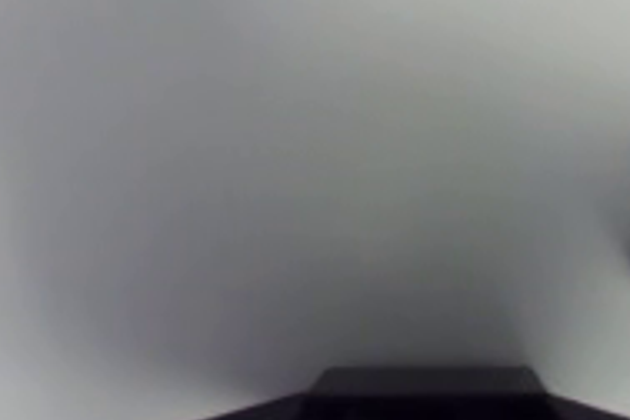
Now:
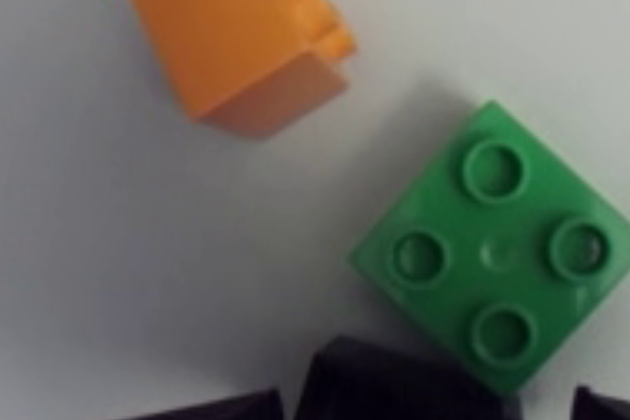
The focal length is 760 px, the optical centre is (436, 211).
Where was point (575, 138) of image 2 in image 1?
out of view
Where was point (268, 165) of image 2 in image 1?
out of view
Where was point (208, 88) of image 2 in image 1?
out of view
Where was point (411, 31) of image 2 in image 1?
out of view
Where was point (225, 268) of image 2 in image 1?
out of view
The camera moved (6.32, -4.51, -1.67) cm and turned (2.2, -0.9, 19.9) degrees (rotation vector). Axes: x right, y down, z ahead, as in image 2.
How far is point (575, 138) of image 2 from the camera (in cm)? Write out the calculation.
Same point in image 1: out of view, so can't triangulate
Depth ≈ 12.4 cm
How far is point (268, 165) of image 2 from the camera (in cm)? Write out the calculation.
Same point in image 1: out of view, so can't triangulate
Depth ≈ 12.8 cm
